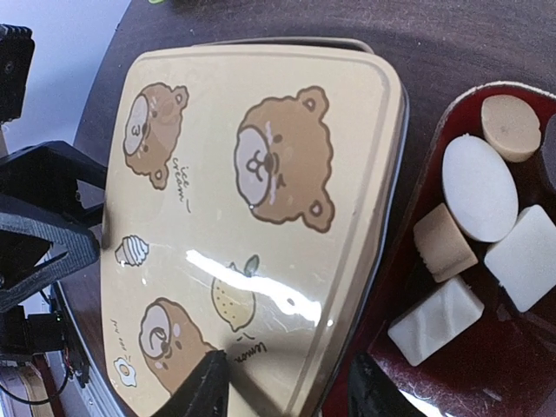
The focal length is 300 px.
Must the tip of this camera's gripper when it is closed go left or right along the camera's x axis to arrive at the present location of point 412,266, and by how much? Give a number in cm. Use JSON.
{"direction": "right", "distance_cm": 5.0}

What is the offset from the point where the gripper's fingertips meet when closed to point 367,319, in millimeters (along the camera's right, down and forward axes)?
(32, -10, 16)

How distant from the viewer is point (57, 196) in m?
0.159

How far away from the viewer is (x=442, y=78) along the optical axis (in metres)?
0.112

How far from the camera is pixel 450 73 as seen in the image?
11.0 cm

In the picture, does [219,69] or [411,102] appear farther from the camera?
[411,102]

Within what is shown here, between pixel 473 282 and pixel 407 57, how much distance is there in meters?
0.106

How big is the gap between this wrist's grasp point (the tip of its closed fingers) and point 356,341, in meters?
0.035

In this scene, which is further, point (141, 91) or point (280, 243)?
point (141, 91)

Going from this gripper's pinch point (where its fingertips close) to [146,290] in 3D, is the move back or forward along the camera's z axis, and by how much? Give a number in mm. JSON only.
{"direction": "forward", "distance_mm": 23}

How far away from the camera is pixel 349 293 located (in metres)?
0.072

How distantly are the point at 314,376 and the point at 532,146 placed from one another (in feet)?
0.342

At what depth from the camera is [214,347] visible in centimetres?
9.5

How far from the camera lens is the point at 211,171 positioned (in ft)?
0.306

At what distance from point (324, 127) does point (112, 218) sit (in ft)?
0.359

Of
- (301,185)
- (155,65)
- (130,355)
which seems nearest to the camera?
(301,185)

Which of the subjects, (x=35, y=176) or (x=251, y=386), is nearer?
(x=251, y=386)

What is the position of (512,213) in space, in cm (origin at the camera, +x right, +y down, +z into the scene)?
(7.7, 0.2, 7.8)

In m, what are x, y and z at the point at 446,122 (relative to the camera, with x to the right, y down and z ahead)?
(0.060, -0.031, 0.093)

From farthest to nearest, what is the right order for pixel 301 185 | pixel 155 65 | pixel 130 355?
pixel 130 355, pixel 155 65, pixel 301 185

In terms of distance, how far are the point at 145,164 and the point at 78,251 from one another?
0.051 metres

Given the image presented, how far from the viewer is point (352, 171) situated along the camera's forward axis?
0.071 metres

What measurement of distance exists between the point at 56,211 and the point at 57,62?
15.25 inches

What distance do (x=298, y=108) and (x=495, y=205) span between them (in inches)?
2.88

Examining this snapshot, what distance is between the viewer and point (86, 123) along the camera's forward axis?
14.77 inches

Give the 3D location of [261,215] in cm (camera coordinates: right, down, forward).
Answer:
(-0.6, 0.2, 8.4)

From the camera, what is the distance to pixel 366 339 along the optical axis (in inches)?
4.46
